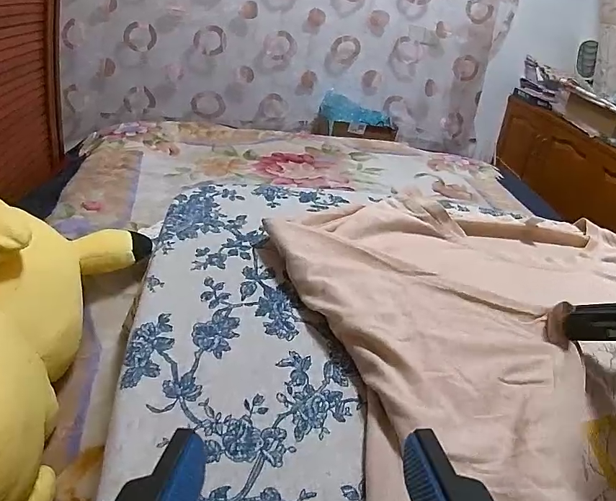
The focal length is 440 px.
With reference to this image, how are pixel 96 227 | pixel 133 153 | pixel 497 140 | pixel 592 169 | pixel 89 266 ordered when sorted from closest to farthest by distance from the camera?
pixel 89 266
pixel 96 227
pixel 133 153
pixel 592 169
pixel 497 140

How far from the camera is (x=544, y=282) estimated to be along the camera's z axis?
323 millimetres

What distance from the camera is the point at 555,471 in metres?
0.168

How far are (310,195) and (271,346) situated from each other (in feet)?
0.651

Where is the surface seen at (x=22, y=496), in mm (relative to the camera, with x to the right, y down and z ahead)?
(-265, 211, 297)

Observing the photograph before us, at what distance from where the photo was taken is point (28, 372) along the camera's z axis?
369mm

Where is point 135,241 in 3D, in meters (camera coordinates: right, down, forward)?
(-0.253, -0.019, 0.624)

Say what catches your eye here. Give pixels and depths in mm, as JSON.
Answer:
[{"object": "flowered bedspread", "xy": [282, 162], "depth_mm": 1262}, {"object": "blue floral cloth", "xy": [239, 394], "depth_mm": 193}, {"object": "peach T-shirt", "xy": [462, 349], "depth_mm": 234}, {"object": "wooden dresser", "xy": [614, 184], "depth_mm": 1507}]

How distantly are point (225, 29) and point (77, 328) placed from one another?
176.3 cm

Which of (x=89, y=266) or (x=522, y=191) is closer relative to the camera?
(x=89, y=266)

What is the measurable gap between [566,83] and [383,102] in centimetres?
91.4

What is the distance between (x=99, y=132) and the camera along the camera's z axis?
1268mm

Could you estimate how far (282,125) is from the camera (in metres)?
2.127

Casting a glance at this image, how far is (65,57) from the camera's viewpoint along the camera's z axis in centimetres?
172.5

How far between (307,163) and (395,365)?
112.8 cm

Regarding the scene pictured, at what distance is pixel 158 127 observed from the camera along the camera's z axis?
4.266ft

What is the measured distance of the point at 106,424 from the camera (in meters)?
0.431

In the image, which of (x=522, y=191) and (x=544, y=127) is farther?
(x=544, y=127)
